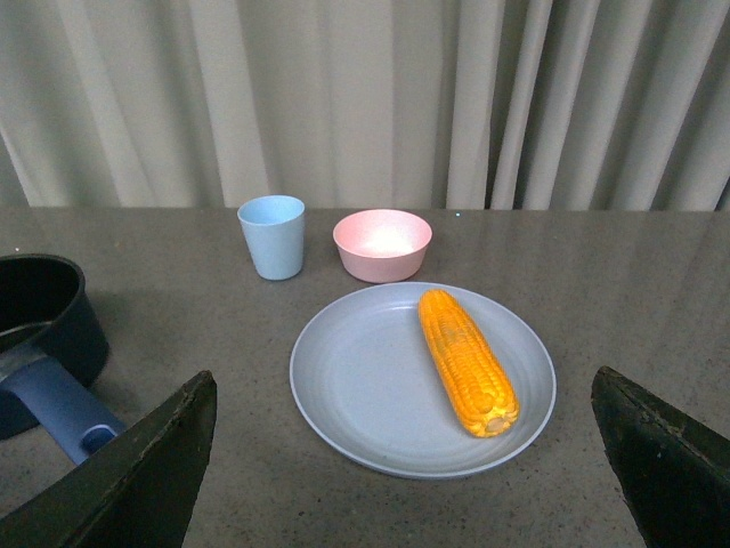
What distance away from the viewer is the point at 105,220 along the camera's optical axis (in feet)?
2.28

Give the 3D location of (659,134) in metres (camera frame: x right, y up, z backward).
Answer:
(0.415, 0.204, -0.633)

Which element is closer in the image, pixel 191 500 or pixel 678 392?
pixel 191 500

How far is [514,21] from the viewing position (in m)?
0.57

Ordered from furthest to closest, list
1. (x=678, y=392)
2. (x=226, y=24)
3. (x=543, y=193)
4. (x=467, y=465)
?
(x=543, y=193), (x=226, y=24), (x=678, y=392), (x=467, y=465)

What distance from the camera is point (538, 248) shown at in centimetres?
61.0

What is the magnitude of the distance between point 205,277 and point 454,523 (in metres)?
0.40

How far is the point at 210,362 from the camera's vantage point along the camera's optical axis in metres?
0.44

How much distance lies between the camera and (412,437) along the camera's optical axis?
0.36 m

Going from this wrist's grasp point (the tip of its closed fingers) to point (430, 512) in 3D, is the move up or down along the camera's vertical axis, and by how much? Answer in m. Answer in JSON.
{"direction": "down", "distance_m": 0.138}

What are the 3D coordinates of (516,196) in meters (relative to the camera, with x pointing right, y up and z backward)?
(0.240, 0.131, -0.720)

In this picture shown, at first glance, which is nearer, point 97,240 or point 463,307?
point 463,307

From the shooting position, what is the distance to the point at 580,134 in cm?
65.4

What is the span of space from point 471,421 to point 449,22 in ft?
1.66

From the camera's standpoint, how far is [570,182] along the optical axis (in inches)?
27.39

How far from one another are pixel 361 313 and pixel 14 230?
568 millimetres

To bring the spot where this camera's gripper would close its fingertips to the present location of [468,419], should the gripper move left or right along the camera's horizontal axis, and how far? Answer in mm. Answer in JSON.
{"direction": "right", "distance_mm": 69}

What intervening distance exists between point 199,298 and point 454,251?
326 mm

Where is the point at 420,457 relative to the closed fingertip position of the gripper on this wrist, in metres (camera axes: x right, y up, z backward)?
(0.034, -0.112, -0.241)

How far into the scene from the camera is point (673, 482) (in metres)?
0.08

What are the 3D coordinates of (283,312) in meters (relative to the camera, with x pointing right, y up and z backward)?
(-0.090, -0.036, -0.500)

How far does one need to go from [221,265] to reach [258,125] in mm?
217

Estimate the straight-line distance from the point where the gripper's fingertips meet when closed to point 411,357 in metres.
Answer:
0.34

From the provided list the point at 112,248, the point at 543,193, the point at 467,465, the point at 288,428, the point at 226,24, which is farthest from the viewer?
the point at 543,193

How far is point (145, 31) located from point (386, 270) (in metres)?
0.45

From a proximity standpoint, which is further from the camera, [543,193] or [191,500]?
[543,193]

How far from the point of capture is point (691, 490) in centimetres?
7.3
